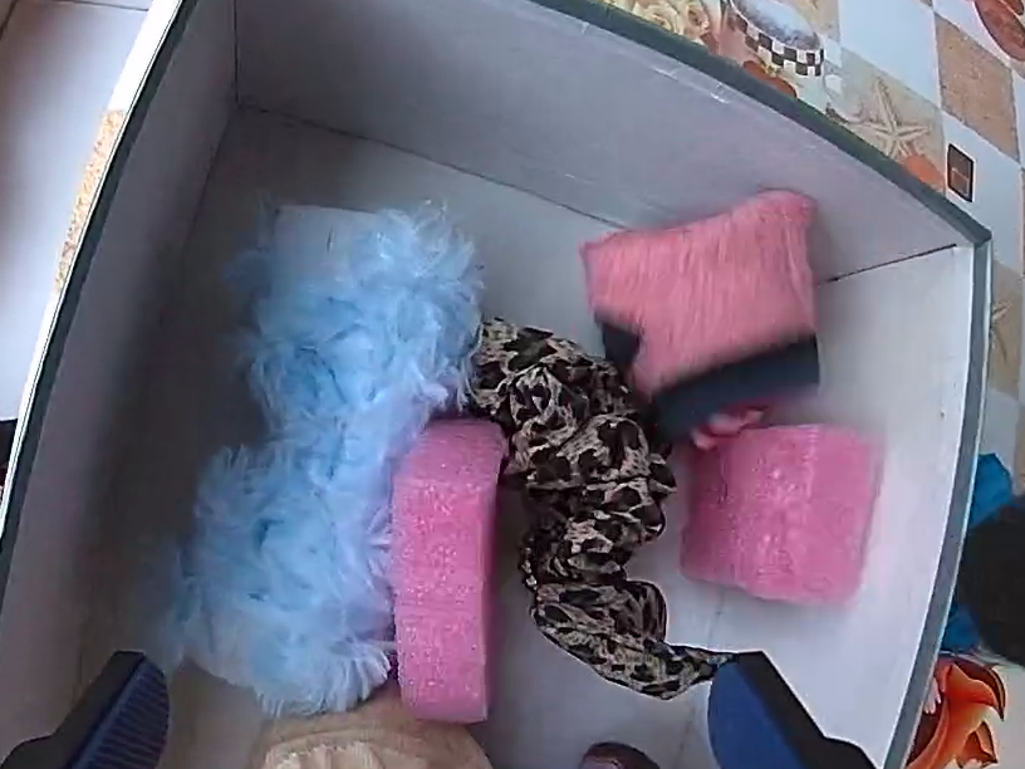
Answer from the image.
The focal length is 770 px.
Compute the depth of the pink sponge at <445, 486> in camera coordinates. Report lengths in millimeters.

171 millimeters.

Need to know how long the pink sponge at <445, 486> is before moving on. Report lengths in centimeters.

7.4 centimeters.

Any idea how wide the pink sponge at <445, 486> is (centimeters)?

2.3 centimeters.

